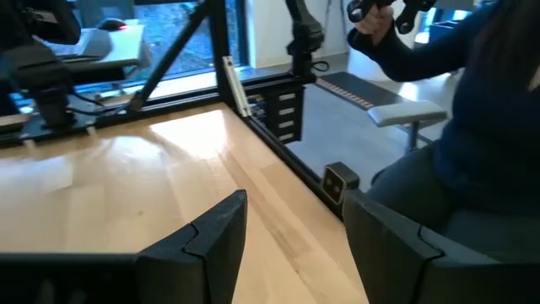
which one closer to camera, point (289, 130) or point (453, 153)? -> point (453, 153)
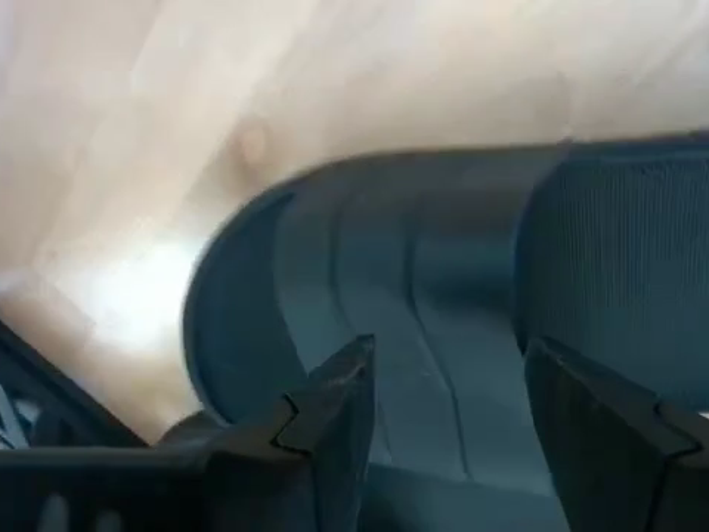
which one closer to camera, point (247, 256) or the black slide at (421, 281)? -> the black slide at (421, 281)
